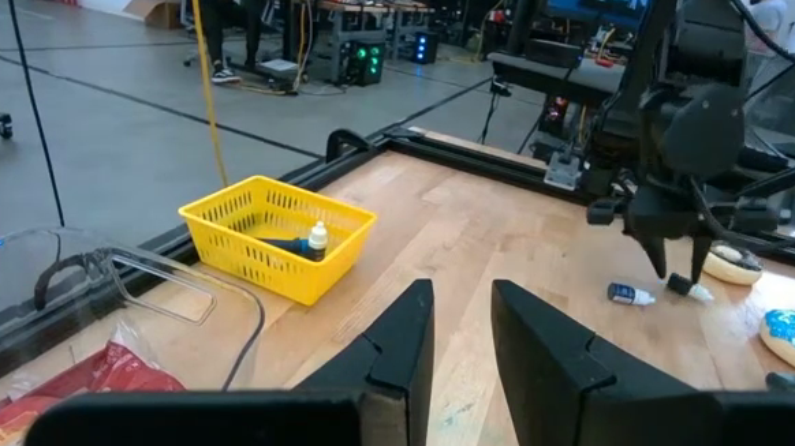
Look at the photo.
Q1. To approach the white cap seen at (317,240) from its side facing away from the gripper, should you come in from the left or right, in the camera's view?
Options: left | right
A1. left

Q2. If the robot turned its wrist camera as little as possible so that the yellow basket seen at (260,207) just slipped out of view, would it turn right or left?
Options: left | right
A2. right

